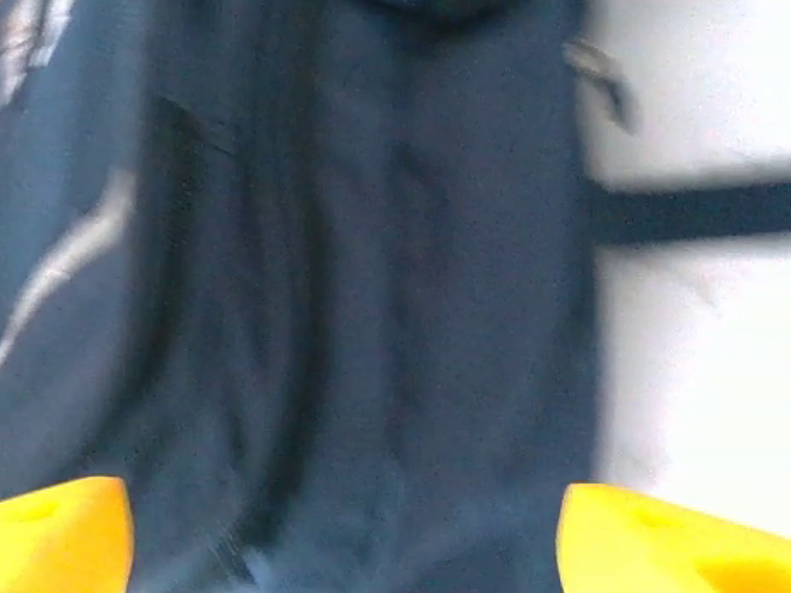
Q1. hmm, the dark strap... left of my hand or right?
A1. Right.

Q2. Along the approach direction, how far is the dark strap past the fingertips?
A2. 0.135 meters.

